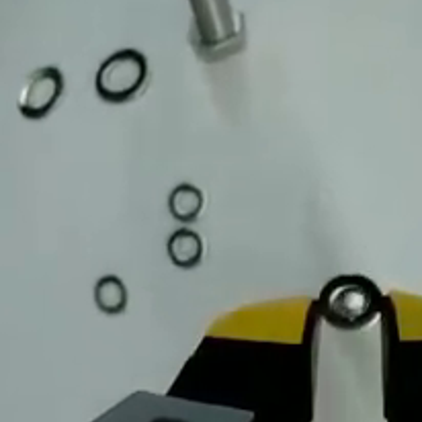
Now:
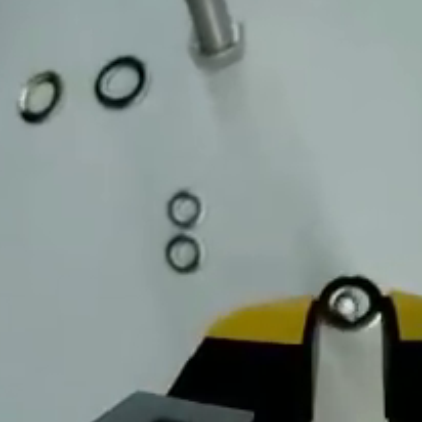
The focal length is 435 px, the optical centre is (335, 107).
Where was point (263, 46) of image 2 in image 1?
[264, 35]
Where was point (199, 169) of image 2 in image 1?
[200, 161]
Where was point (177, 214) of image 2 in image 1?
[178, 207]
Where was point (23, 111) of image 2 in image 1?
[24, 107]
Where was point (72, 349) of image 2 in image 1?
[72, 346]
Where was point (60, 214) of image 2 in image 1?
[60, 209]
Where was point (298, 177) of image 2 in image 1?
[300, 168]
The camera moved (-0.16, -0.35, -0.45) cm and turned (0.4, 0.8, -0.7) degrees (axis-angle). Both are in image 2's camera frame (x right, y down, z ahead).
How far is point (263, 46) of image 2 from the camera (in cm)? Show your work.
In image 1: (264, 35)
Lens distortion: small
With the camera's turn undone = (264, 35) rotated by (-0.4, -0.8, 0.7) degrees = (259, 37)
Parallax in y = 37 - 46 = -9 px, too small to triangulate
Estimated depth ≈ 24.7 cm
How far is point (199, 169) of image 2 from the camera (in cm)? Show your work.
In image 1: (200, 161)
Lens distortion: too large to triangulate
Estimated depth ≈ 21.0 cm
